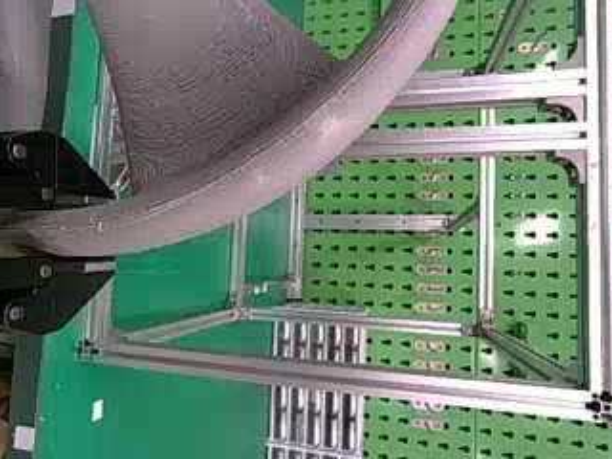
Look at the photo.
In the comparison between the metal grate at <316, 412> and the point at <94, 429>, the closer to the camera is the point at <94, 429>.
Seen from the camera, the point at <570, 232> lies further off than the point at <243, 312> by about 33.6 cm.
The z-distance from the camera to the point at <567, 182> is 108.5 cm.
